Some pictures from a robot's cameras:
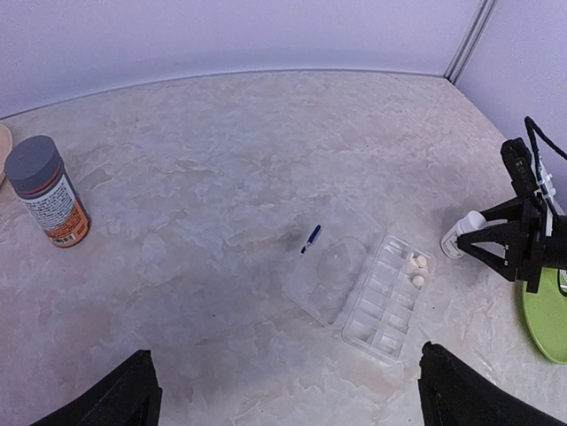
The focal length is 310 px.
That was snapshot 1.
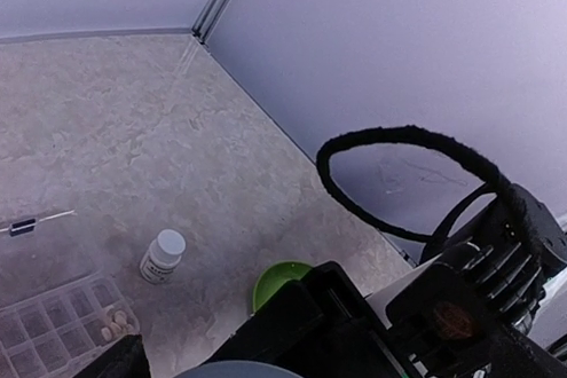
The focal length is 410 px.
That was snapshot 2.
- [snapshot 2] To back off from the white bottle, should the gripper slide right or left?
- right
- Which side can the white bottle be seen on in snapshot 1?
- right
